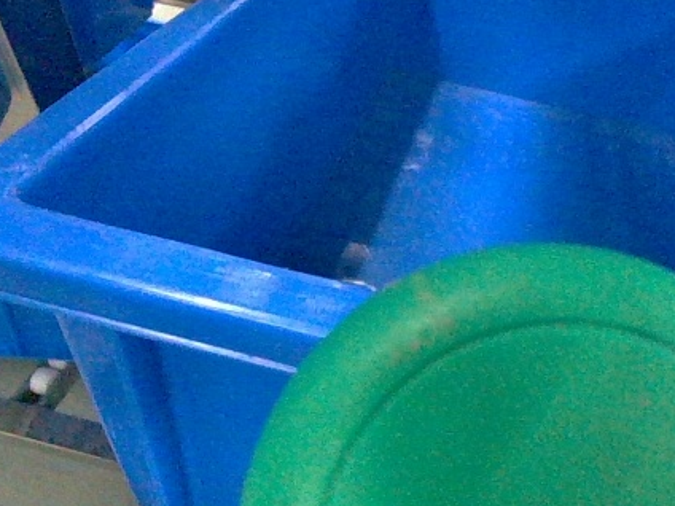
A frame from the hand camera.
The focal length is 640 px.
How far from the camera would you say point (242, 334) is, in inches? Point (242, 334) sits about 5.3 in away.
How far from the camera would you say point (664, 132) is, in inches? Point (664, 132) sits about 21.9 in away.
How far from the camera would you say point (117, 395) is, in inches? Point (117, 395) sits about 7.6 in away.
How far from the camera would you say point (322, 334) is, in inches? Point (322, 334) sits about 5.1 in away.
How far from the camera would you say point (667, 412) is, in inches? Point (667, 412) sits about 2.7 in away.
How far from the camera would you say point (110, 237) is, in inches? Point (110, 237) sits about 5.8 in away.
